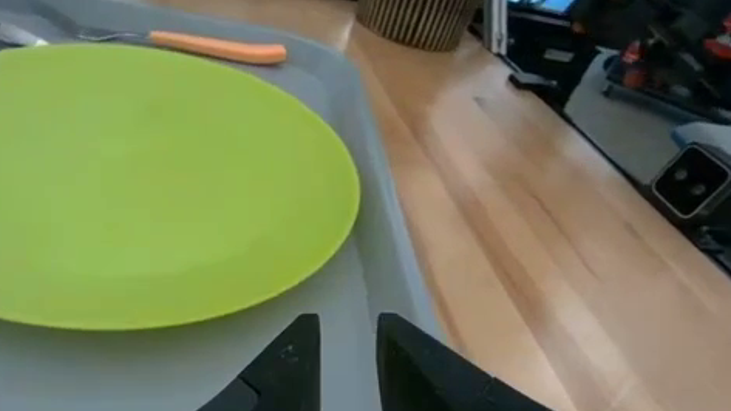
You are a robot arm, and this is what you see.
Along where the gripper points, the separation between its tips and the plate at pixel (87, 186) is 15.2 centimeters.
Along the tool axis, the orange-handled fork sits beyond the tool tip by 32.5 centimeters.
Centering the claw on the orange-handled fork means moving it 5.0 centimeters to the left and 7.3 centimeters up.
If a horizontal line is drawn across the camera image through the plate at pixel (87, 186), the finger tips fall below it.
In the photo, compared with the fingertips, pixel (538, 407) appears lower.
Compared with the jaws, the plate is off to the left.
